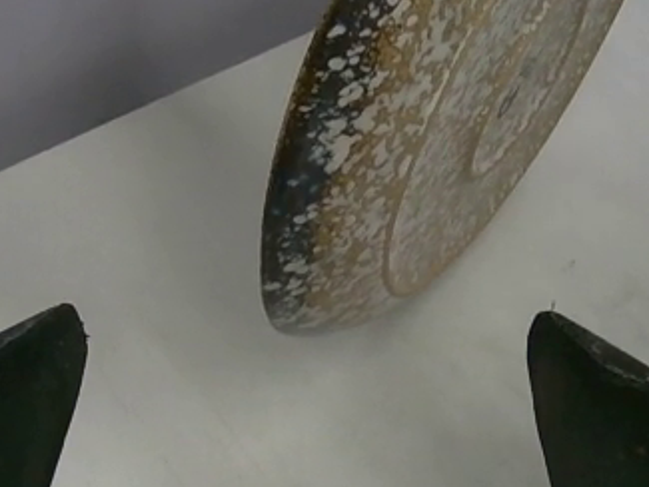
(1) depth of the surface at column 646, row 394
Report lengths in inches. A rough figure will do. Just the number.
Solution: 4
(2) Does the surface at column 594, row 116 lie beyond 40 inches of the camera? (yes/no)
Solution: No
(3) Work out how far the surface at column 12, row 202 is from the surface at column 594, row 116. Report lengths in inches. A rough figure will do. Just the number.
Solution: 13
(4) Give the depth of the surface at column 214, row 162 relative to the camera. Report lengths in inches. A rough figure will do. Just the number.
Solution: 18
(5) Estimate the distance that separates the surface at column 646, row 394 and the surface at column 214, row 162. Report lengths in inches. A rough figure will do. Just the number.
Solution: 15
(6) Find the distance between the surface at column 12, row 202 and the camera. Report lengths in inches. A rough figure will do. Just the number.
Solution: 17
